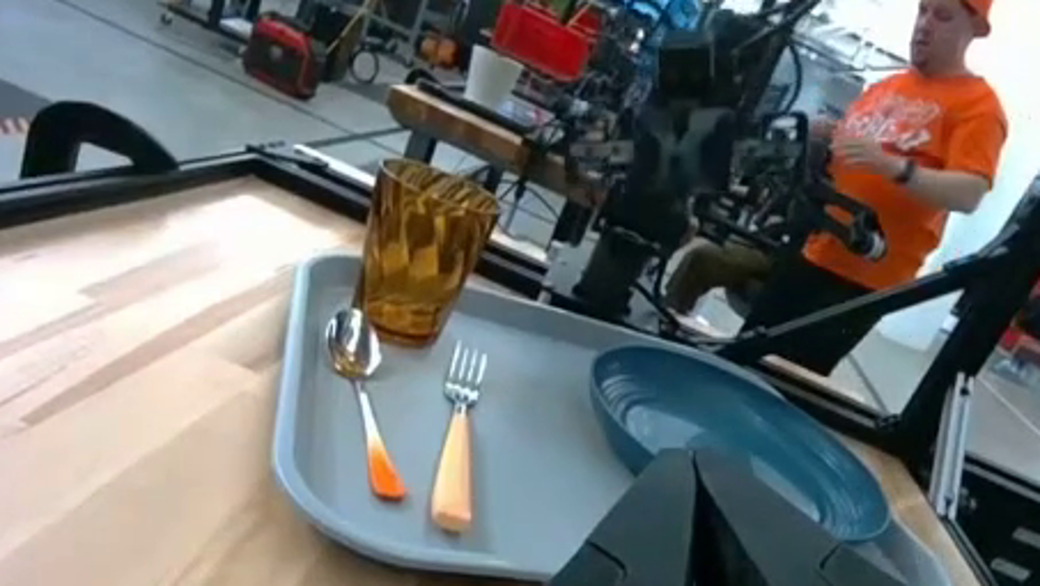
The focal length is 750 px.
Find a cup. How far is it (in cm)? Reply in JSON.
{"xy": [432, 212], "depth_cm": 50.9}
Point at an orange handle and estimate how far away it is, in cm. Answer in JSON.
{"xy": [386, 486], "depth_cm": 38.9}
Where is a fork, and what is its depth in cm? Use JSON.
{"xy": [469, 359], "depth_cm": 57.2}
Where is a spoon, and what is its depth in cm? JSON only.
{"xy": [352, 336], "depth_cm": 49.4}
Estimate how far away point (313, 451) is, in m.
0.39
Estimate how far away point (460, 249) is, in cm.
53.0
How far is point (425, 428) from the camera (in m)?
0.46
